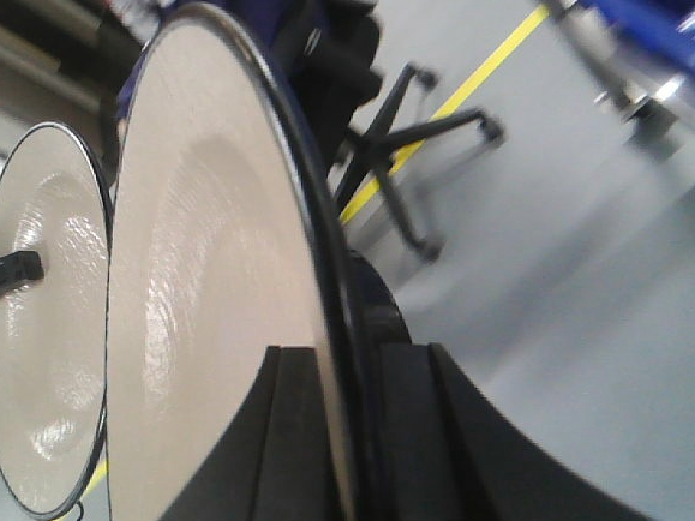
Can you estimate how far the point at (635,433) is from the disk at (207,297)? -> 1.068 m
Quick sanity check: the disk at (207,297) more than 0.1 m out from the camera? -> Yes
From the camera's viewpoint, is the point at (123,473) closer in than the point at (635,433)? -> Yes
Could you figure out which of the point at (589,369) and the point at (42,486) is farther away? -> The point at (589,369)
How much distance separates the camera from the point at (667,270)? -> 1.125 m
